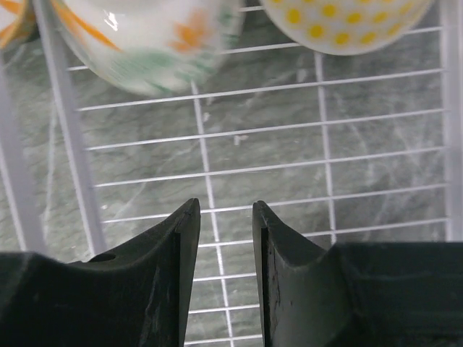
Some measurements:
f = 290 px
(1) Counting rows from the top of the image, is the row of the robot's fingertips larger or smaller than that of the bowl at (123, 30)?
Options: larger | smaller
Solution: larger
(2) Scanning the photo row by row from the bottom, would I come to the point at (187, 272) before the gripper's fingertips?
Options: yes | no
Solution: yes
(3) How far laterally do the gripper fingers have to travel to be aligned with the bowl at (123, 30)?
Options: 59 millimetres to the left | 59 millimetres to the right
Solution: 59 millimetres to the left
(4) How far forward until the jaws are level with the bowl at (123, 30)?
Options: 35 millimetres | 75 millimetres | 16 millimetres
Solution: 75 millimetres
